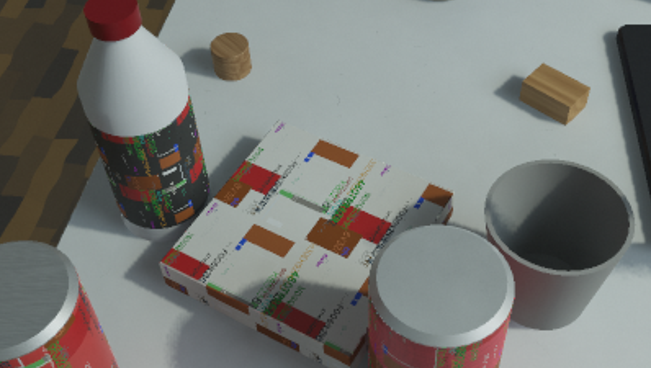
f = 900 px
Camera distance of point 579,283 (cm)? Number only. 50.0
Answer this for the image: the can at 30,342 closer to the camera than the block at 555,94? Yes.
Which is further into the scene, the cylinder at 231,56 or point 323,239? cylinder at 231,56
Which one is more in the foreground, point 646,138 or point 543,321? point 543,321
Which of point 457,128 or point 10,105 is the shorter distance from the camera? point 457,128
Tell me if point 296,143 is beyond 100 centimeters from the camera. No.
